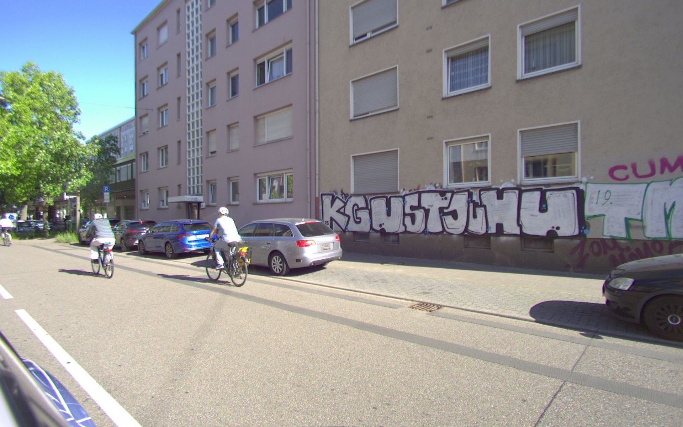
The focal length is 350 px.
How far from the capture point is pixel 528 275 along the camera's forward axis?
8330 millimetres

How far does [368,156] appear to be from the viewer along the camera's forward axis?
42.4ft

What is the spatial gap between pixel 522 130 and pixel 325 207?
7.39 m

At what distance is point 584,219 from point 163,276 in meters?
10.9

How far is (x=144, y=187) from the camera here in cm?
2657

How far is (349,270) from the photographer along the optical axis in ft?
32.0

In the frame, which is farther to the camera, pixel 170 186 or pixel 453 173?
pixel 170 186

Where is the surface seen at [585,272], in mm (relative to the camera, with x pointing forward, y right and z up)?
(8509, 5983, -1399)

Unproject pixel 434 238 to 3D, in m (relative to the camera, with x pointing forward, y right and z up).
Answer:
(11.12, 3.06, -0.81)

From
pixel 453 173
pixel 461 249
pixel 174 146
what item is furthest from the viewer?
pixel 174 146

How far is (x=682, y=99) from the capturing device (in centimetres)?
740

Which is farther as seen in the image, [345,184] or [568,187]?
[345,184]

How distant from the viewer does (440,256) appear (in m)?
11.0

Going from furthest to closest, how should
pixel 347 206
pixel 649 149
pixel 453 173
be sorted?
pixel 347 206 → pixel 453 173 → pixel 649 149

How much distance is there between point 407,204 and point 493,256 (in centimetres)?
307

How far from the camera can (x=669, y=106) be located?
7.55 metres

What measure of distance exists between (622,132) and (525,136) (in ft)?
6.70

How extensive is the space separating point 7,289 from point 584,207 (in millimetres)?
13479

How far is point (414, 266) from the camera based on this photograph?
10256 millimetres

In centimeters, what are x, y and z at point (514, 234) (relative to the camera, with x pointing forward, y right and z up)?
(959, 481, -58)

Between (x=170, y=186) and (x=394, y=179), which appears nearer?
(x=394, y=179)

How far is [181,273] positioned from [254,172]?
7.93 metres

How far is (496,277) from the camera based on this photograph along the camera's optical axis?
8231 mm
